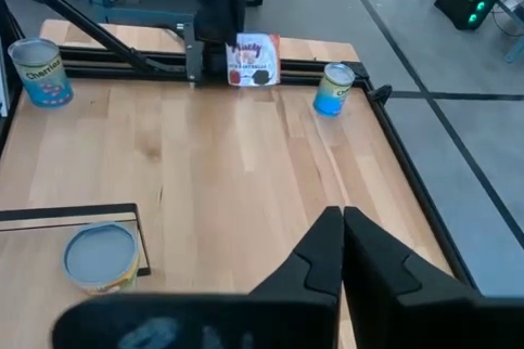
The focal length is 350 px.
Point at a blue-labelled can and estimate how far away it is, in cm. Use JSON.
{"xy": [35, 52], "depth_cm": 56.9}
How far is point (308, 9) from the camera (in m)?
3.008
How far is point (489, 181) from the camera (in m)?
2.198
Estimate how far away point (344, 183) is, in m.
0.694
